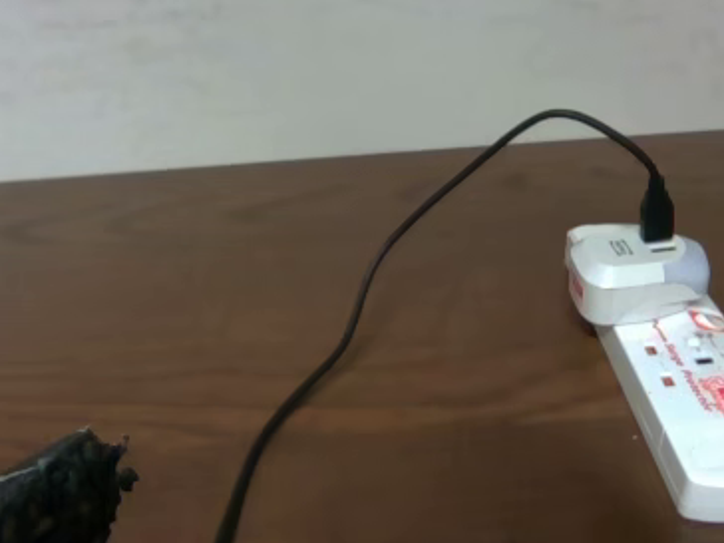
Operator: Find the distance between the socket at [673, 361] and the spot at pixel [675, 58].
Robot: Around 37.7 cm.
Operator: Find the distance between the spot at pixel [213, 231] and the spot at pixel [663, 494].
Robot: Around 37.1 cm.
Operator: Find the distance between the spot at pixel [0, 203] and the spot at pixel [524, 444].
Robot: Around 53.0 cm.
Operator: Find the distance between the spot at pixel [6, 72] and the spot at pixel [555, 255].
Robot: Around 50.6 cm.
Operator: What depth would a depth sensor at the camera report for the socket at [673, 361]?
Robot: Around 30.0 cm.
Operator: What's the depth of the spot at pixel [555, 255] in this frame?
Robot: Around 43.3 cm.
Operator: I want to know how far the spot at pixel [213, 231] is from the camera.
Robot: Around 51.9 cm.
Operator: The spot at pixel [675, 58] closer than the spot at pixel [524, 444]? Answer yes or no.
Robot: No.
